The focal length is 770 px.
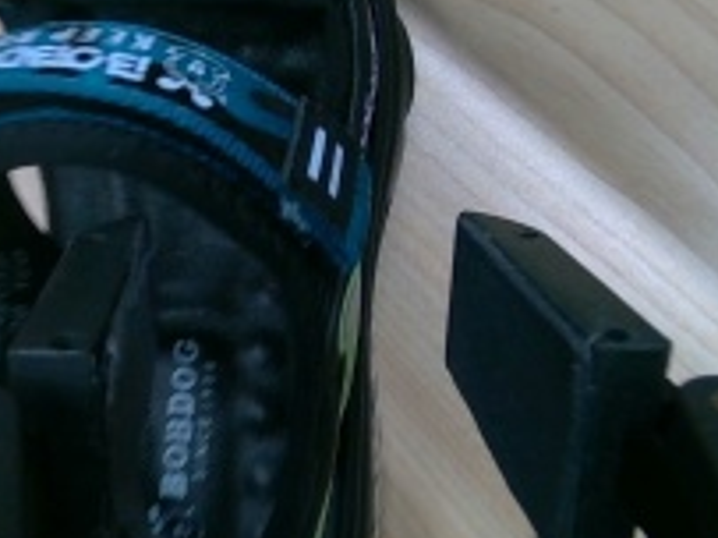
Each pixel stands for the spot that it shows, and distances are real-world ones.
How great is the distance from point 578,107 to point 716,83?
0.102ft

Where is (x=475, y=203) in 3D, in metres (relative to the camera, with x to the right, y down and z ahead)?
(0.026, -0.015, 0.180)

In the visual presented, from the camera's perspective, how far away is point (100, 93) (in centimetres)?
11.0

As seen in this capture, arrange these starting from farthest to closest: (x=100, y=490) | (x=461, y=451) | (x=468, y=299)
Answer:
(x=461, y=451)
(x=468, y=299)
(x=100, y=490)

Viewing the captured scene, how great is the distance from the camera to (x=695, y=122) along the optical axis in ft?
0.606

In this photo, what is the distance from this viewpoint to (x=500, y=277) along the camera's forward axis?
0.300 ft

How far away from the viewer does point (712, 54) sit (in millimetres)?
186

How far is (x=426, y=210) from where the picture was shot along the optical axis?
179 mm

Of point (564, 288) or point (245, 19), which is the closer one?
point (564, 288)

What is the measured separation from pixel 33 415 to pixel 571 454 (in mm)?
51

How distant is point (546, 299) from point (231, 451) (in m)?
0.074

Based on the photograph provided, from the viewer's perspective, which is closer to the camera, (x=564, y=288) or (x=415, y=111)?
(x=564, y=288)

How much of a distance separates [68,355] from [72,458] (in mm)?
10

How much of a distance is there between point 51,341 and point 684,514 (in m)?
0.057

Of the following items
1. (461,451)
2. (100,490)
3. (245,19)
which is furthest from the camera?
(461,451)

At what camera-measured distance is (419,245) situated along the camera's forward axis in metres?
0.178

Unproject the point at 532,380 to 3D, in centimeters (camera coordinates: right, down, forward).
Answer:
(1.8, 1.1, 8.5)

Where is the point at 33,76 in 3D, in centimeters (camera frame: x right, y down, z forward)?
(-4.7, -2.8, 10.5)

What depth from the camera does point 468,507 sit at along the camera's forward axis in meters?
0.174

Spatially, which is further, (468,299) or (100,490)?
(468,299)

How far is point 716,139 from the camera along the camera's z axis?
185 millimetres

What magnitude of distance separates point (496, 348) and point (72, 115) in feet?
0.218

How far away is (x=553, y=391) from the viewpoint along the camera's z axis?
8.0 cm
